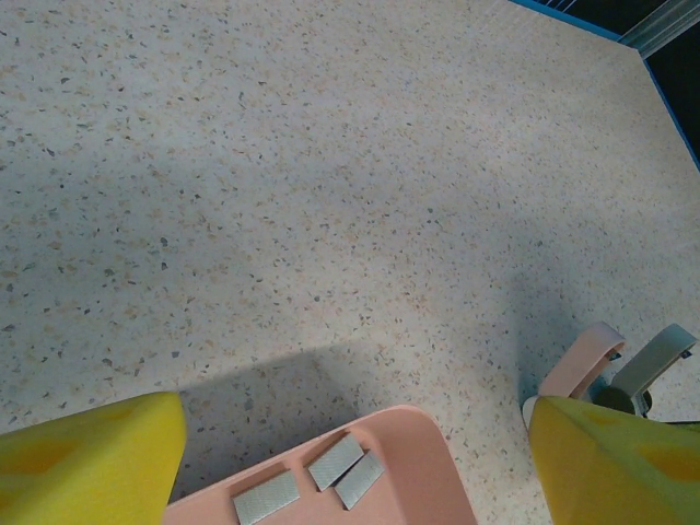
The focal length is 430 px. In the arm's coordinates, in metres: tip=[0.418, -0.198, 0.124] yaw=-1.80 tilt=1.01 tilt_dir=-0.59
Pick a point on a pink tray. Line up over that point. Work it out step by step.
Pink tray: pixel (419, 489)
Spot straight below the gripper: (227, 438)
Gap right in the picture ≈ 0.086 m
Gap up in the picture ≈ -0.020 m
Picture right, in the arm's axes = (cos(yaw), sin(yaw)) = (cos(-1.80), sin(-1.80)) = (-0.227, -0.974)
Picture up, in the arm's axes = (-sin(yaw), cos(yaw)) = (0.974, -0.227)
Move = gap right × picture right + gap up × picture up = 0.086 × (-0.227, -0.974) + (-0.020) × (0.974, -0.227) = (-0.039, -0.079) m
Goal = tip + move = (0.418, -0.198) + (-0.039, -0.079) = (0.379, -0.277) m
Distance to move = √((-0.039)² + (-0.079)²) = 0.088 m
Lined up before the move (within 0.02 m)? 0.088 ≥ 0.02, so no
